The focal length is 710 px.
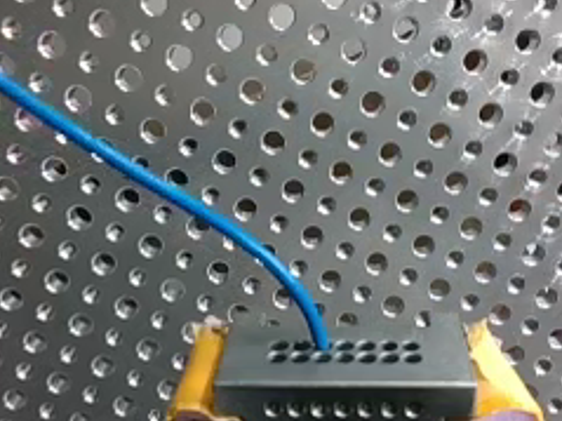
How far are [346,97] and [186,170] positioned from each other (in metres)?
0.066

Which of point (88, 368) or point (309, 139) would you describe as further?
point (88, 368)

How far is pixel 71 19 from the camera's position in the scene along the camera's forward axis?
0.856 ft

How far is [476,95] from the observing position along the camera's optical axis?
264 millimetres

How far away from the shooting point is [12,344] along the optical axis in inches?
11.57

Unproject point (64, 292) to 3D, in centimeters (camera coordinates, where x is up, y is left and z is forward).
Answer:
(-3.3, 8.6, 28.8)

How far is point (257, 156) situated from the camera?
27.2cm

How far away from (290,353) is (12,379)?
8.58 inches

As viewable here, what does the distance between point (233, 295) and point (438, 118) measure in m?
0.106

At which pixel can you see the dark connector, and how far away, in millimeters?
(346, 375), 109 millimeters

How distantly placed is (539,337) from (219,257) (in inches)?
5.40

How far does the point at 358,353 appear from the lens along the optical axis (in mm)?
115

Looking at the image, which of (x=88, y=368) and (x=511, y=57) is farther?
(x=88, y=368)

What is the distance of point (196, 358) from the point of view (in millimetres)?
122

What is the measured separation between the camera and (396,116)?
0.267m

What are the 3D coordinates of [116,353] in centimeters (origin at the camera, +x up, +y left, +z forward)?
(-5.9, 6.7, 29.4)

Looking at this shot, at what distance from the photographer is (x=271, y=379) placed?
10.9 centimetres

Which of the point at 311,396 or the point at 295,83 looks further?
the point at 295,83
